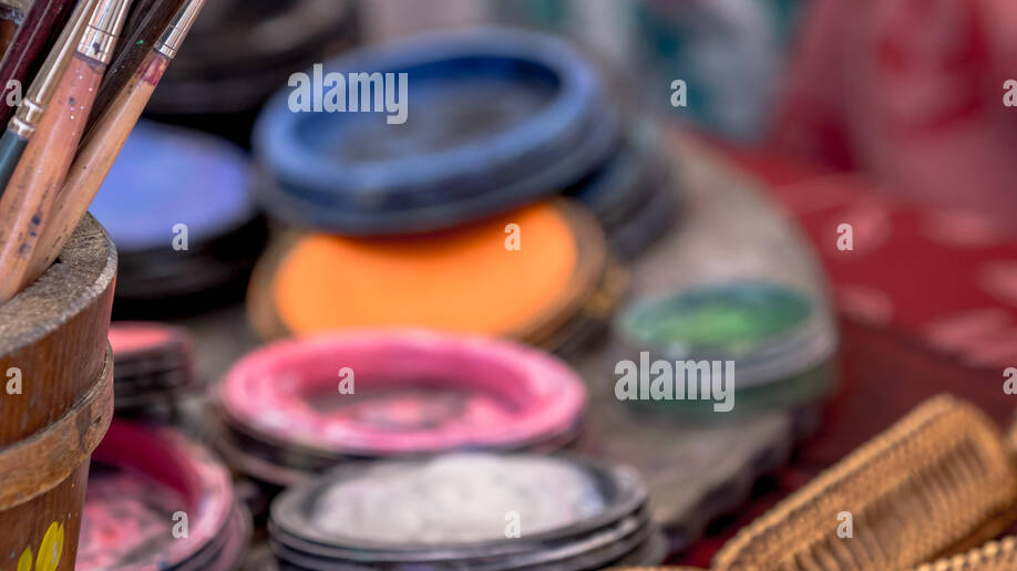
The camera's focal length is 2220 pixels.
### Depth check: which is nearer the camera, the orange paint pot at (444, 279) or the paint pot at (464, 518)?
the paint pot

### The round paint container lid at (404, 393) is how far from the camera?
approximately 50.8 cm

